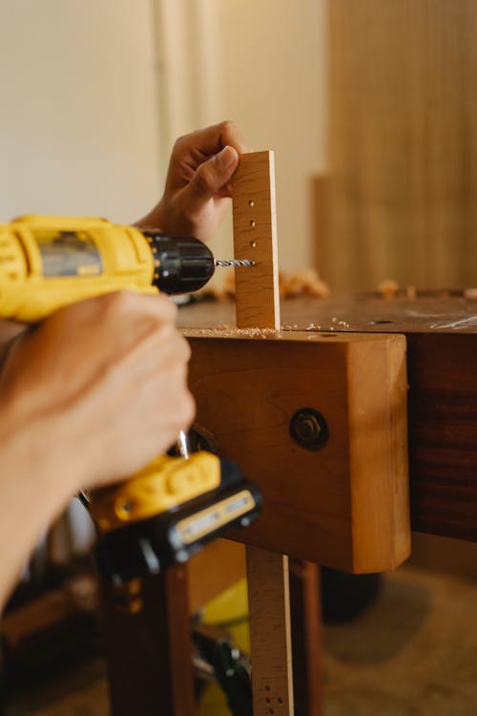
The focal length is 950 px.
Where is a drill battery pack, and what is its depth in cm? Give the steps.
Pixel: (177, 529)
Endpoints: (99, 569), (258, 489)
Apparent span = sqrt((258 - 99)^2 + (569 - 489)^2) = 178 px
Physical span: about 10.9 cm
Distance from the camera = focal length * physical span / apparent span = 950 * 10.9 / 178 = 58.2 cm
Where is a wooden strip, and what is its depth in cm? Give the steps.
Pixel: (256, 242)
Endpoints: (254, 153), (258, 326)
Apparent span = sqrt((258 - 254)^2 + (326 - 153)^2) = 173 px
Physical span: about 14.0 cm
Distance from the camera = focal length * physical span / apparent span = 950 * 14.0 / 173 = 76.9 cm
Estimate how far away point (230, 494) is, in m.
0.608
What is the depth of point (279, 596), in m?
0.789
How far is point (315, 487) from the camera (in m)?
0.672
